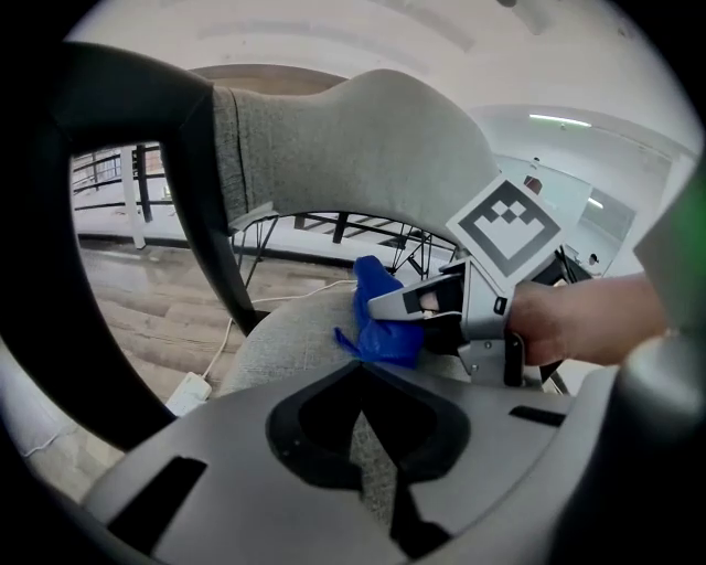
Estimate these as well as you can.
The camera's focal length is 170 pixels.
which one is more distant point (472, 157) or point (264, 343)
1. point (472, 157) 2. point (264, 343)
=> 1.
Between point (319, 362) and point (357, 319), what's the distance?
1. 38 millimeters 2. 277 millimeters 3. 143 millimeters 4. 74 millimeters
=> 4.
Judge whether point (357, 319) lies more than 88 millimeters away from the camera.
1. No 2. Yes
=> 2.
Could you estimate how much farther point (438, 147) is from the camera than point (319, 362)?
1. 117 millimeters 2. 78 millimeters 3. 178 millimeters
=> 2.
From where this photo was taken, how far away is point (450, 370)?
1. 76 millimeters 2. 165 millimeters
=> 2.
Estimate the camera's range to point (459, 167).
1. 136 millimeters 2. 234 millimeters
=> 2.
